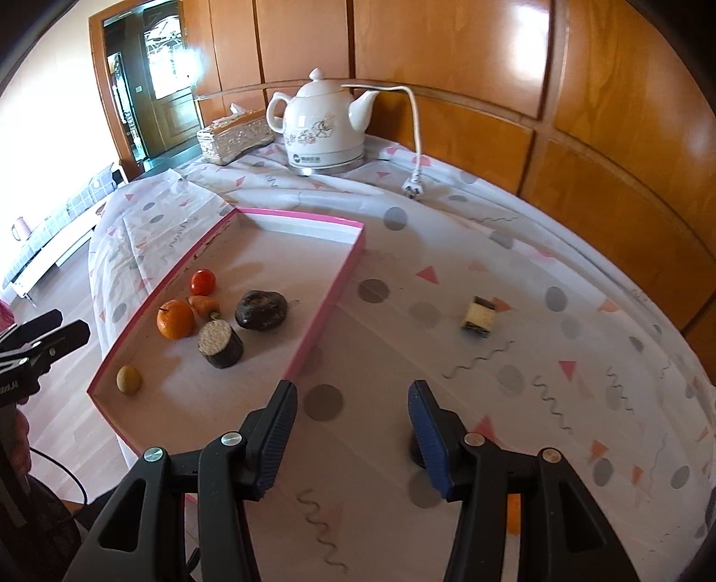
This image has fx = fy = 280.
how far apart the spot at pixel (x=432, y=140) and the spot at pixel (x=435, y=260)
In cm, please. About 27.3 centimeters
how far apart the spot at pixel (x=270, y=161) and the spot at pixel (x=151, y=161)
In cm, please. About 388.2 centimeters
how far apart the spot at pixel (x=517, y=303) and the spot at pixel (x=446, y=302)
In cm, please. About 8.7 centimeters
Quick one: depth of the spot at pixel (x=435, y=260)? In cm, please. About 30.1 centimeters
